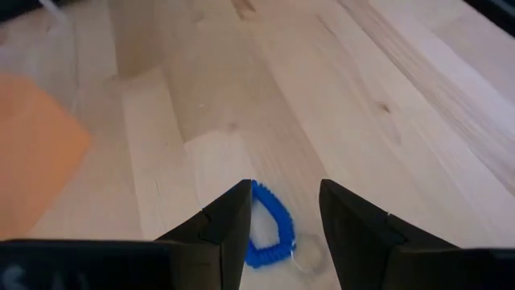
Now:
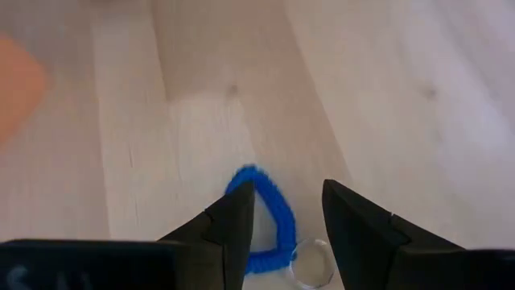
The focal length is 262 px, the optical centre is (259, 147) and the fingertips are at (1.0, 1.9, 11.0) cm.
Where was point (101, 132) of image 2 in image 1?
[133, 171]
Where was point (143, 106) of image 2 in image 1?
[164, 147]
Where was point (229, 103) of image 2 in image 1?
[231, 137]
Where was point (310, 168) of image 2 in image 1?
[300, 179]
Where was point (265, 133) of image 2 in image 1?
[262, 156]
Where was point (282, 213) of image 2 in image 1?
[280, 213]
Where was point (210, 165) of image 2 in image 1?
[221, 186]
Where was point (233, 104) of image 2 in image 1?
[235, 137]
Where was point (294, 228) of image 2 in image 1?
[291, 225]
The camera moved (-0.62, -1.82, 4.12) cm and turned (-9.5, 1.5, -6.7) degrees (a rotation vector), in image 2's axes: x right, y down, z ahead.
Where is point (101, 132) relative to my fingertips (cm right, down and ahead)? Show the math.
In image 1: (133, 171)
Lens distortion: small
Without the rotation = (133, 171) rotated by (9.5, -1.5, 6.7) degrees = (125, 112)
Shift in x = 125 - 101 = 24 px
Pixels from centre = 125 - 259 = -134 px
Depth = (focal length * move right - pixels from centre * move ahead) / shift = (262 * (-0.62) - (-134) * 4.12) / 24 = (-162.44 - (-552.08)) / 24 = 389.64 / 24 = 16.2 cm
Right of the camera = (x - centre x) * depth / focal length = (101 - 259) * 16.2 / 262 = -9.8 cm
Down from the camera = (y - centre y) * depth / focal length = (132 - 147) * 16.2 / 262 = -0.9 cm
Offset = (right, down, depth) - fingertips = (-9.8, -0.9, 16.2) - (1.0, 1.9, 11.0) = (-10.8, -2.8, 5.2) cm
Would closing now pinch that exact spot? no
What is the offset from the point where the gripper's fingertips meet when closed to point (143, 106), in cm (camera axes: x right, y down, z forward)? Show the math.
In image 1: (164, 147)
Lens distortion: small
Without the rotation = (164, 147) rotated by (9.5, -1.5, 6.7) degrees = (158, 91)
Shift in x = 158 - 143 = 15 px
Pixels from centre = 158 - 259 = -101 px
Depth = (focal length * move right - pixels from centre * move ahead) / shift = (262 * (-0.62) - (-101) * 4.12) / 15 = (-162.44 - (-416.12)) / 15 = 253.68 / 15 = 16.9 cm
Right of the camera = (x - centre x) * depth / focal length = (143 - 259) * 16.9 / 262 = -7.5 cm
Down from the camera = (y - centre y) * depth / focal length = (106 - 147) * 16.9 / 262 = -2.6 cm
Offset = (right, down, depth) - fingertips = (-7.5, -2.6, 16.9) - (1.0, 1.9, 11.0) = (-8.5, -4.5, 5.9) cm
Would closing now pinch that exact spot? no
